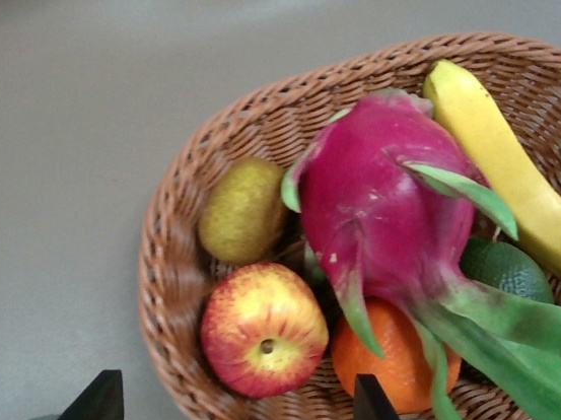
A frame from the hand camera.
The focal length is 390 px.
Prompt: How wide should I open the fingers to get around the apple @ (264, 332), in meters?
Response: Approximately 0.066 m.

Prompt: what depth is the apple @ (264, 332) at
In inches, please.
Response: 7.9 in, roughly.

